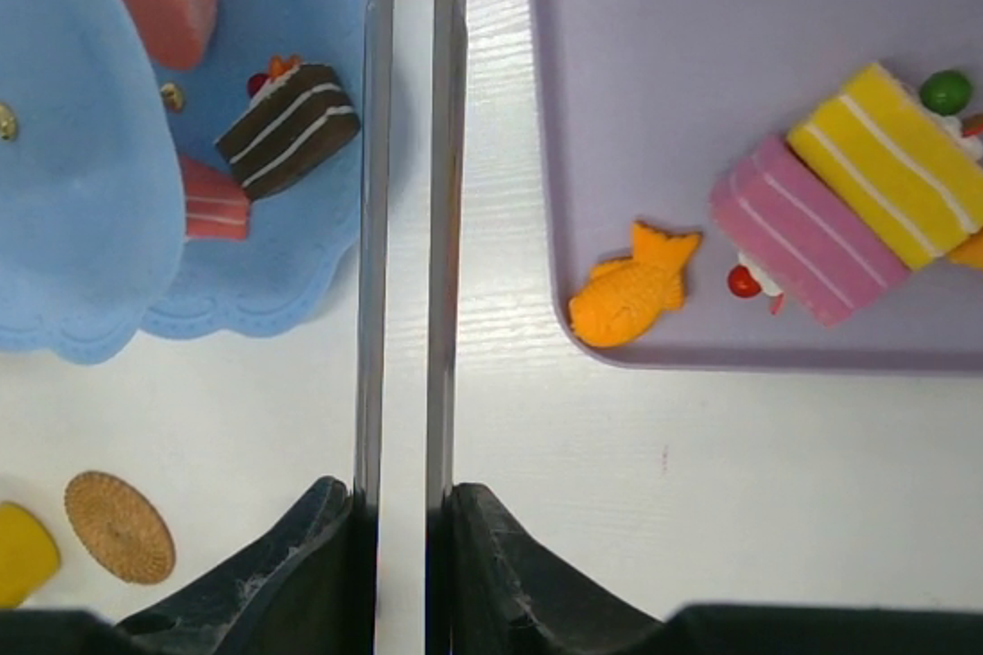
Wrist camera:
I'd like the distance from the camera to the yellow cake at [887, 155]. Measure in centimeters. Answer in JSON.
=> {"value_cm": 22.9}
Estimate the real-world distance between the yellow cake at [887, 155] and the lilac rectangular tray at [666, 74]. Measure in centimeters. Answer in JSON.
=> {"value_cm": 8.3}
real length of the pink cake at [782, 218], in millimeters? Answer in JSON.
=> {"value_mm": 69}
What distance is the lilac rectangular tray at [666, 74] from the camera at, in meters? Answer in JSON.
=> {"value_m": 0.268}
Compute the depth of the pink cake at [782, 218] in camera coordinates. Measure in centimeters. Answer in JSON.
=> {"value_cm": 24.7}
